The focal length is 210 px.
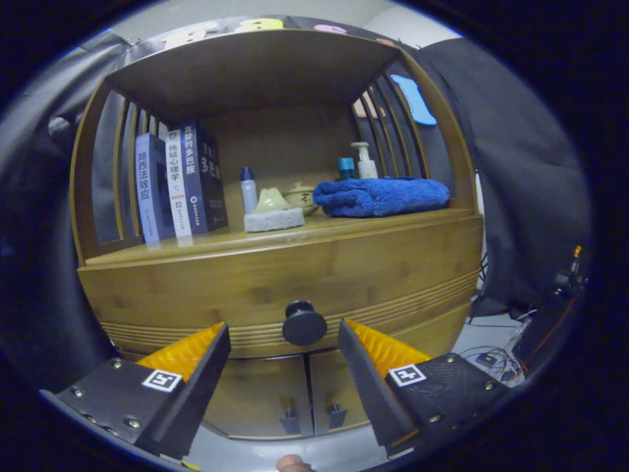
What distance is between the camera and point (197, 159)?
33.8 centimetres

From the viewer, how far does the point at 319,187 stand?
367 mm

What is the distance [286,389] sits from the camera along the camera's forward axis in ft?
0.688

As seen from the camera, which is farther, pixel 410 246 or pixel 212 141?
pixel 212 141

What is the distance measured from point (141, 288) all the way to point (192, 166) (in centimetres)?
28.3

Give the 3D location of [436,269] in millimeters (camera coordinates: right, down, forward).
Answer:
(150, 44, 227)

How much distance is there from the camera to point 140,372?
49 millimetres

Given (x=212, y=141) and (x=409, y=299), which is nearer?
(x=409, y=299)

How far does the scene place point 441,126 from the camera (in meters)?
0.254

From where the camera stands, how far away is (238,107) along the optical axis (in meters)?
0.461

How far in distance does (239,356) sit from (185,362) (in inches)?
5.39

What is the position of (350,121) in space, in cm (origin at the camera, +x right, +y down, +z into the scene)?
(11.9, -38.9, 55.0)

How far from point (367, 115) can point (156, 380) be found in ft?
2.057

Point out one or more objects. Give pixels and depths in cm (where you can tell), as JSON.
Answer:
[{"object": "blue towel", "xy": [381, 196], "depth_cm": 24.1}, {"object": "round dark knob", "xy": [304, 322], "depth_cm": 15.7}, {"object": "wooden cabinet", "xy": [459, 167]}, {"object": "sponge", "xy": [275, 216], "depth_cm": 23.4}, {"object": "countertop", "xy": [200, 243], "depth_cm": 19.7}]

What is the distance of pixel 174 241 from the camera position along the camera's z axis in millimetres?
266

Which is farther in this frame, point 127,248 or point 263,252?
point 127,248

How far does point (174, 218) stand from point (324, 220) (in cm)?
28.2

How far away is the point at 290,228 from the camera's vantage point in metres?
0.239
